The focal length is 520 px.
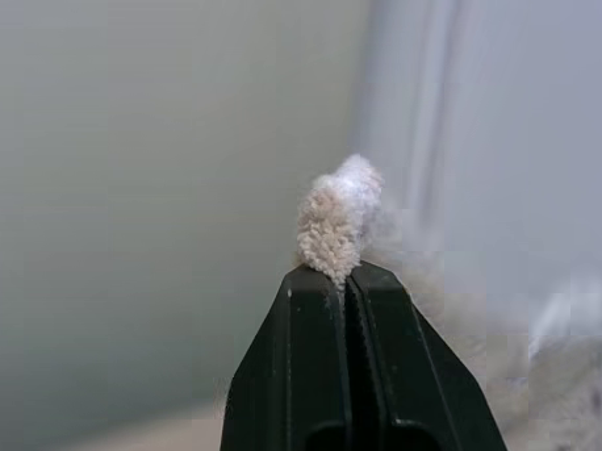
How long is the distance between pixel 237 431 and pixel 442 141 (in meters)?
0.837

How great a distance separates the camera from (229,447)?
59mm

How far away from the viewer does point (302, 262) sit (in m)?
0.092

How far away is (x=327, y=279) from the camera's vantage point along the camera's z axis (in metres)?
0.083

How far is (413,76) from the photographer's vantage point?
2.790ft

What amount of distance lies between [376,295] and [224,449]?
0.100 ft

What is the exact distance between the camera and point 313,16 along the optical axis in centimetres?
77.2

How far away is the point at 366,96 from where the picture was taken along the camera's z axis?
35.57 inches

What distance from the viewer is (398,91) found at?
86.5 centimetres

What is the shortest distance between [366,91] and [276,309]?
34.24 inches

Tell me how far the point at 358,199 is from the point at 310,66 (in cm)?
73.2

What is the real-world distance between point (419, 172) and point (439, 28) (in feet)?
0.747

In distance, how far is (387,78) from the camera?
0.873m

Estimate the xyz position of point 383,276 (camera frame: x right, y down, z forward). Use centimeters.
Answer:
(1.3, 0.8, 8.2)

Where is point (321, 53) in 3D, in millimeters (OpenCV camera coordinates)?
(30, -265, 799)

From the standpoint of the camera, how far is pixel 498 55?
2.580 ft

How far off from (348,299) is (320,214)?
1.9 cm

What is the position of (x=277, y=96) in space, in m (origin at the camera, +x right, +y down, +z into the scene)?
(-0.034, -0.187, 0.753)
